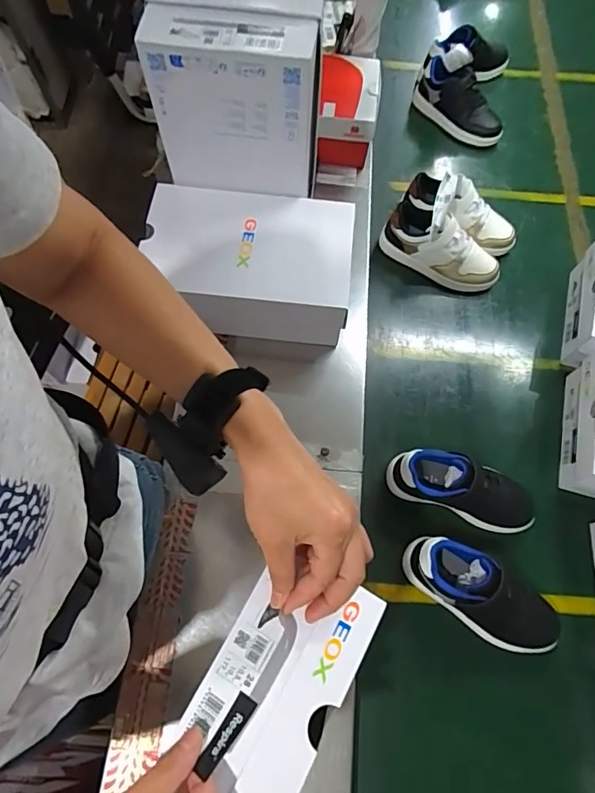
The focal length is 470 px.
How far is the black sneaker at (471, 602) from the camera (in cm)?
55.7
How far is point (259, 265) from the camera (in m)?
0.621
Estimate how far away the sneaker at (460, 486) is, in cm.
60.7
